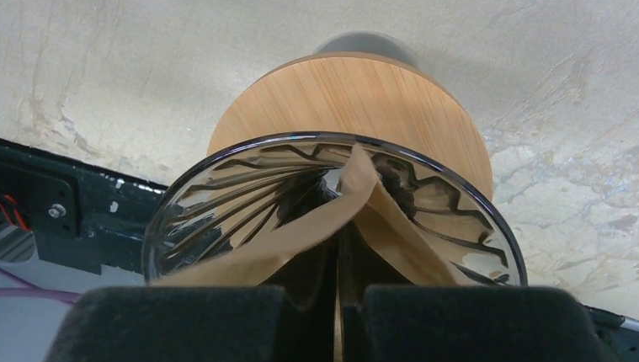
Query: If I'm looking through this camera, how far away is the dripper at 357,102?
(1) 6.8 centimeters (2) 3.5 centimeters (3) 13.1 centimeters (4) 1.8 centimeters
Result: 3
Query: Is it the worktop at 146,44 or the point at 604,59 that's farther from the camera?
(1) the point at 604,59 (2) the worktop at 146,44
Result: 2
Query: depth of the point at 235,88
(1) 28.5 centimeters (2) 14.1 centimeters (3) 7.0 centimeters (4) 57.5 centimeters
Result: 1
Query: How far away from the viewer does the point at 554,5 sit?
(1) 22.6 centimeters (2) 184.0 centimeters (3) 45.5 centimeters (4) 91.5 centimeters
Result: 1
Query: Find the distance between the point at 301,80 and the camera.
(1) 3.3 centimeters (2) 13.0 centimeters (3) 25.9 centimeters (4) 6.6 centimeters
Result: 2
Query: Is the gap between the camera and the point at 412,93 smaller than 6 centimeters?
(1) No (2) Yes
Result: 1
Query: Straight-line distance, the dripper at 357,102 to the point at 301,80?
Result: 2.1 centimeters.
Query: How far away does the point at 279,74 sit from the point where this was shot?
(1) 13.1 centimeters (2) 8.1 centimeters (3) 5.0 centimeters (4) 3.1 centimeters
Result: 1
